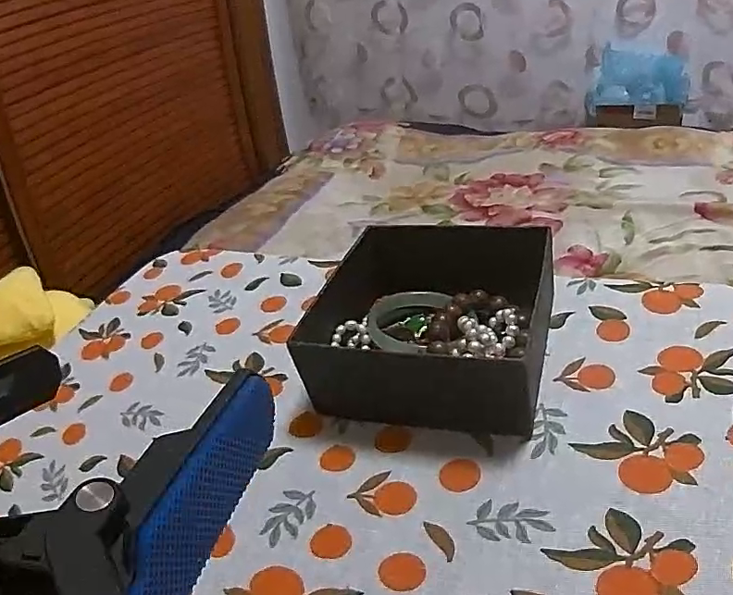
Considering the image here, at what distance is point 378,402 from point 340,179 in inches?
43.33

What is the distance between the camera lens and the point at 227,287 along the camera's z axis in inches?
18.90

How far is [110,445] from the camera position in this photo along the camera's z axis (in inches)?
13.62

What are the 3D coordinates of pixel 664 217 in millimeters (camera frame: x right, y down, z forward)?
(561, -143, 967)

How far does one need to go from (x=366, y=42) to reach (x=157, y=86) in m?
1.25

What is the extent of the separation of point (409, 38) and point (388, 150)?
877 mm

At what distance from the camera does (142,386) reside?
1.286ft

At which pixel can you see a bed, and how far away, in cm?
[564, 187], 116.0 cm

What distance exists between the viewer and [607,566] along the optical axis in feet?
0.70

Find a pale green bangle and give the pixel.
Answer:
[406, 314]

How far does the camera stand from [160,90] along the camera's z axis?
1.16m

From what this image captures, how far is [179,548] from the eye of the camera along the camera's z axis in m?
0.08

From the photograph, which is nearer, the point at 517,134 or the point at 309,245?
the point at 309,245

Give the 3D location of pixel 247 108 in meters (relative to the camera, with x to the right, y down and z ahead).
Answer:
(-0.334, -0.486, 1.449)

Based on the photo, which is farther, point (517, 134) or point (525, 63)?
point (525, 63)

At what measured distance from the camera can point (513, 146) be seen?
4.518 ft

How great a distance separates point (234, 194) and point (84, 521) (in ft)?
4.69

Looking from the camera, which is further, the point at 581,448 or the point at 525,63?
the point at 525,63

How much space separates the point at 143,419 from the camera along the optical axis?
361 mm
